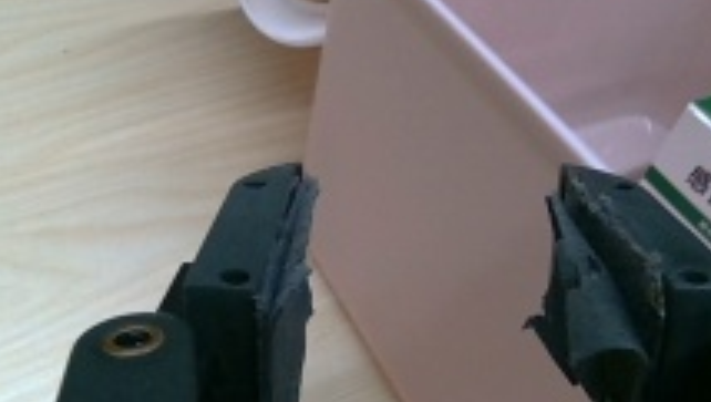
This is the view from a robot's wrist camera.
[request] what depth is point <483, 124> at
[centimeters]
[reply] It's 14.6 cm away.
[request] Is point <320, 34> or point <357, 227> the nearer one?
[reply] That would be point <357, 227>.
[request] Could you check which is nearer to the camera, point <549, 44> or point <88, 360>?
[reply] Pretty sure it's point <88, 360>.
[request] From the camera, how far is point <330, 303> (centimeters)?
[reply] Looks like 24.9 cm.
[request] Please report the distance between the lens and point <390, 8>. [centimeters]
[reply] It's 16.8 cm away.
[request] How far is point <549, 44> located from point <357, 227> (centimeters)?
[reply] They're about 12.1 cm apart.
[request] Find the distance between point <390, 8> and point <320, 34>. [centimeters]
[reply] Roughly 9.2 cm.
